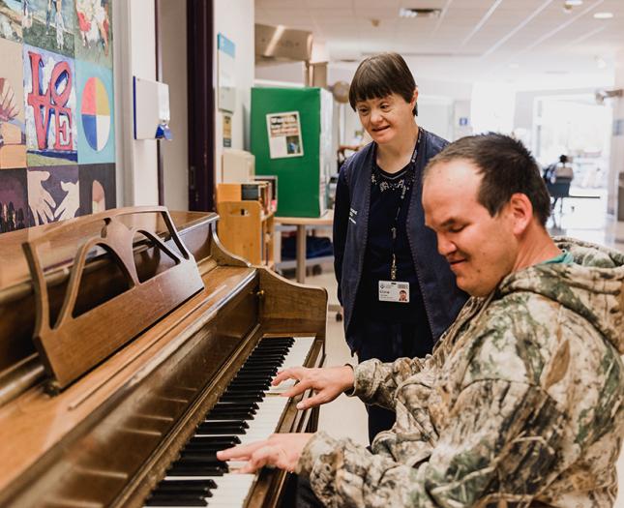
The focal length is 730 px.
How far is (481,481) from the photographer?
3.70 ft

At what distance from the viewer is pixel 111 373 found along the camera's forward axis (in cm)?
133

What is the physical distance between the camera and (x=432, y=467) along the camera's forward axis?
117cm

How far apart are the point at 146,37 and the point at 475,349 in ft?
8.35

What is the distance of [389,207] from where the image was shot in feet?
8.05

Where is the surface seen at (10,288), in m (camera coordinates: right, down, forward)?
(-0.50, 0.06, 1.22)

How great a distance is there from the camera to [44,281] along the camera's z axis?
1209 mm

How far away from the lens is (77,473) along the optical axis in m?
1.10

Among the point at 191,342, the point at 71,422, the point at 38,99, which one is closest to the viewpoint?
the point at 71,422

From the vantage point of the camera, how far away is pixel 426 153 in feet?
7.98

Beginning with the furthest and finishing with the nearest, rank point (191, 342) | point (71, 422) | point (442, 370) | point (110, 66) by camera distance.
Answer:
point (110, 66)
point (191, 342)
point (442, 370)
point (71, 422)

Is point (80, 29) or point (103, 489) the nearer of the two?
point (103, 489)

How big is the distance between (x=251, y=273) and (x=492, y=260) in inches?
48.9

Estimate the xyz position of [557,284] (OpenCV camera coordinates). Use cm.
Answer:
(40, 5, 120)

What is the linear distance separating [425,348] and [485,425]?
1.35 meters

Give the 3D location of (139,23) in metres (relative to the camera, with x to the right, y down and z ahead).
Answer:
(-0.74, -0.99, 3.15)

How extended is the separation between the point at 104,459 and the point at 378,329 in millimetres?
1419

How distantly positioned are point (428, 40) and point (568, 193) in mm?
4876

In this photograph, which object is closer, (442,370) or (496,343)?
(496,343)

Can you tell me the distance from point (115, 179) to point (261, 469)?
187 cm

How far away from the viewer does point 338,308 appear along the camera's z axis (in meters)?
6.21

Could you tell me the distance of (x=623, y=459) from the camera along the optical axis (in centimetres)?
365

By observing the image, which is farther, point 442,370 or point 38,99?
point 38,99
